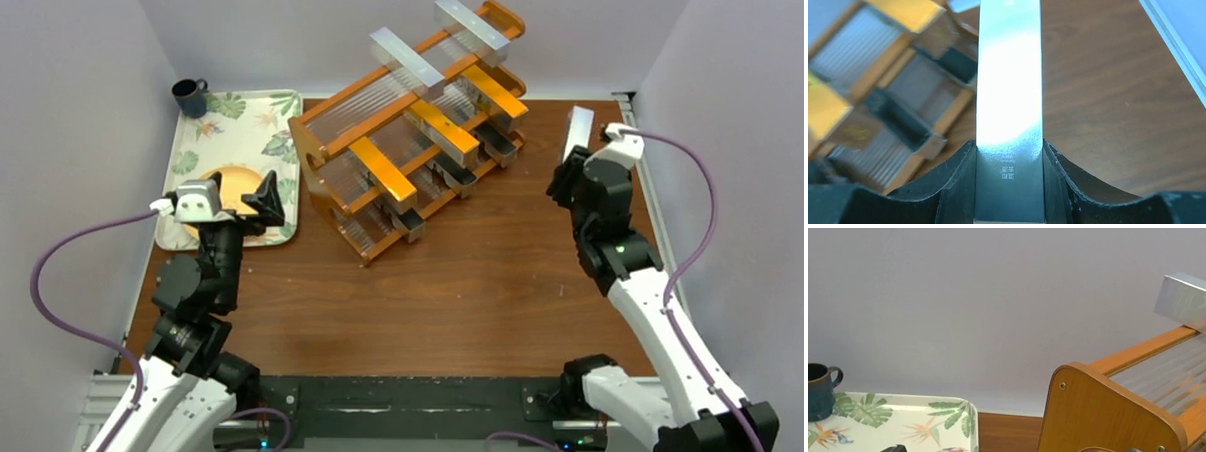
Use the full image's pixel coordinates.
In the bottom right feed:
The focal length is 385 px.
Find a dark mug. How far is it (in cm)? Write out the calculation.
Position in the image: (811, 390)
Edges: (813, 363), (813, 422)
Apparent size = 422 - 363 = 59 px
True size ≈ 9.6 cm
Depth = focal length * true size / apparent size = 385 * 9.6 / 59 = 62.6 cm
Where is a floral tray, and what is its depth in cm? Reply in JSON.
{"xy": [941, 441], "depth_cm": 62.8}
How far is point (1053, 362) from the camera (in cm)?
71.7
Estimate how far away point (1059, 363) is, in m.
0.718
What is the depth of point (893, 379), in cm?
71.7
